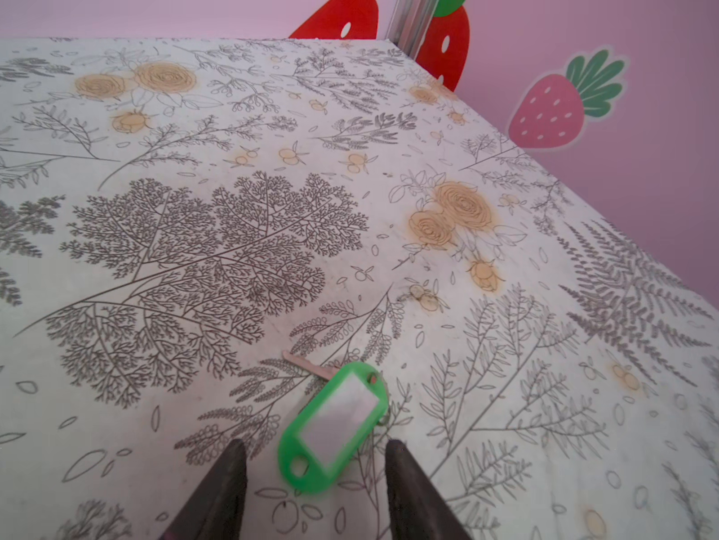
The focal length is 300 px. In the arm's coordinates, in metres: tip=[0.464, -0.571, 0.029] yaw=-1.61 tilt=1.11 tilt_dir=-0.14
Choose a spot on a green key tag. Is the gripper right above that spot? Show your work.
Green key tag: pixel (335, 428)
Spot straight below the gripper: (308, 463)
Error right in the picture ≈ 0.010 m
Error up in the picture ≈ 0.010 m
Picture right, in the arm's axes = (cos(yaw), sin(yaw)) = (cos(-1.61), sin(-1.61)) = (-0.039, -0.999)
Picture up, in the arm's axes = (-sin(yaw), cos(yaw)) = (0.999, -0.039)
Move = error right * picture right + error up * picture up = 0.010 * (-0.039, -0.999) + 0.010 * (0.999, -0.039) = (0.010, -0.010) m
Goal = tip + move = (0.464, -0.571) + (0.010, -0.010) = (0.474, -0.581) m
Length of the move = sqrt(0.010^2 + (-0.010)^2) = 0.014 m
Lined up (within 0.02 m)? 0.014 < 0.02, so yes
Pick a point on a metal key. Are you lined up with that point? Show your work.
Metal key: pixel (306, 364)
Spot straight below the gripper: (308, 463)
Error right in the picture ≈ -0.001 m
Error up in the picture ≈ 0.033 m
Picture right, in the arm's axes = (cos(yaw), sin(yaw)) = (cos(-1.61), sin(-1.61)) = (-0.039, -0.999)
Picture up, in the arm's axes = (-sin(yaw), cos(yaw)) = (0.999, -0.039)
Move = error right * picture right + error up * picture up = -0.001 * (-0.039, -0.999) + 0.033 * (0.999, -0.039) = (0.033, 0.000) m
Goal = tip + move = (0.464, -0.571) + (0.033, 0.000) = (0.497, -0.571) m
Length of the move = sqrt(0.033^2 + 0.000^2) = 0.033 m
Lined up (within 0.02 m)? 0.033 >= 0.02, so no
